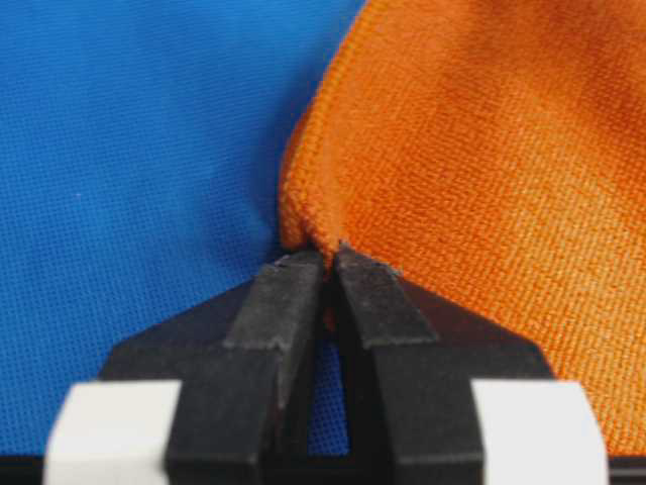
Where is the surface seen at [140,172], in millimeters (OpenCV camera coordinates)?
(-45, -17, 168)

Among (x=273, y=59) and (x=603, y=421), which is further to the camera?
(x=273, y=59)

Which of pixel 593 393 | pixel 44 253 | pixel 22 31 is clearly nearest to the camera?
pixel 593 393

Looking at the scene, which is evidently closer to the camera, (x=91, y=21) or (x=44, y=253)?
(x=44, y=253)

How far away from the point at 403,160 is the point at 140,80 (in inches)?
2.98

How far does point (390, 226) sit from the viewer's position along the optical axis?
0.161 metres

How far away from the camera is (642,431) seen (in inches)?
3.49

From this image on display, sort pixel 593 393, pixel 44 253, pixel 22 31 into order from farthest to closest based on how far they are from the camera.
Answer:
pixel 22 31, pixel 44 253, pixel 593 393

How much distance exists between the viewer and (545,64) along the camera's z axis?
0.184 meters

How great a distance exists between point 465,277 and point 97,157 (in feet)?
0.325

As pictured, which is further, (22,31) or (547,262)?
(22,31)

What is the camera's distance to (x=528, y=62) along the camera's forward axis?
0.602ft

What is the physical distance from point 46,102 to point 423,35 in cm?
10.7

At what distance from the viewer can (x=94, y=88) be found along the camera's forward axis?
0.577ft

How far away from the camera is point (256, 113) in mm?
176

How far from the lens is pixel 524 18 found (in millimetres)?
189

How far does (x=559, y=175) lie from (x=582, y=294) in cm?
3.3

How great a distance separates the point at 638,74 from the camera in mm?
177

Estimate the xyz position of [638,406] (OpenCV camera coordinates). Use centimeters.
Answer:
(4.5, 2.3, 8.8)

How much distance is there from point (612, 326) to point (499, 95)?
0.304 feet

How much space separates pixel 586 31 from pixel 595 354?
127 mm

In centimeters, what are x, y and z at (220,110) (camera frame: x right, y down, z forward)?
(-2.5, -3.5, 17.6)

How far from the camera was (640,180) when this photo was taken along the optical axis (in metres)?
0.169
